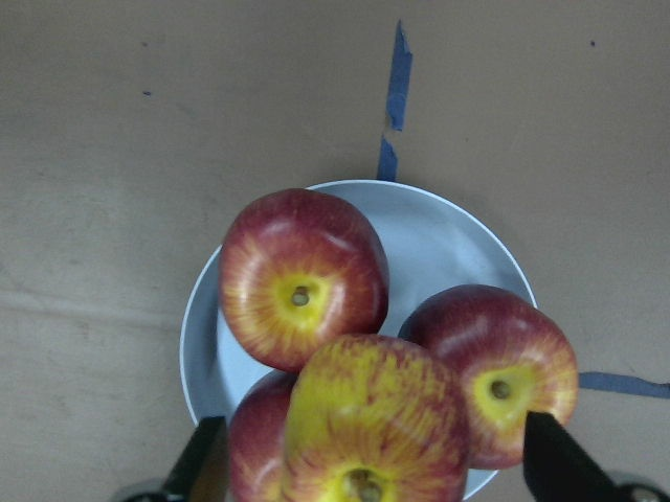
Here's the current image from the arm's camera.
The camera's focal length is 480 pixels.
The gripper tips — how far from the apple near x=304, y=266, in centimetres? Digits only. -> 6.4
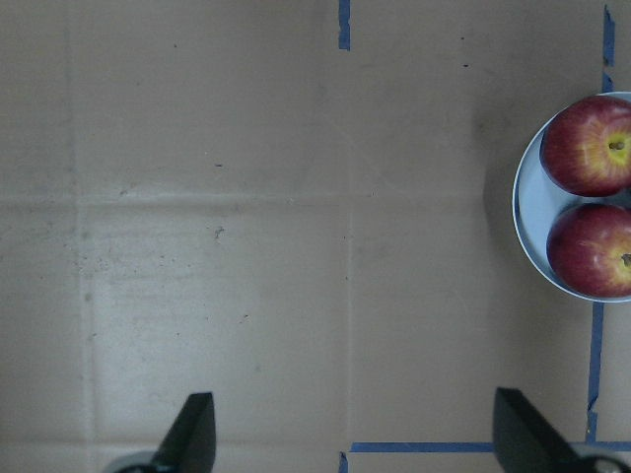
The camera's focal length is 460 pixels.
The gripper tips — how far from the apple near x=586, y=145, in centimetres? Digits only. -> 29.0
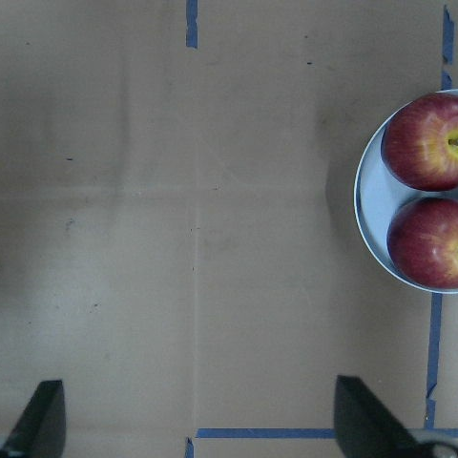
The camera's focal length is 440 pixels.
The gripper tips — how far from the apple near x=424, y=148, in centimetres? Digits only. -> 28.8
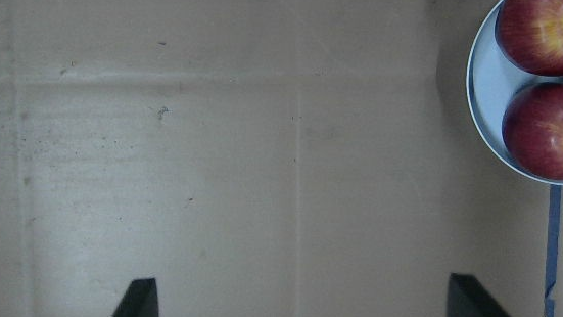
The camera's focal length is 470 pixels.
The gripper tips — how far from the apple near x=543, y=19, in centimetres? Digits only. -> 29.1
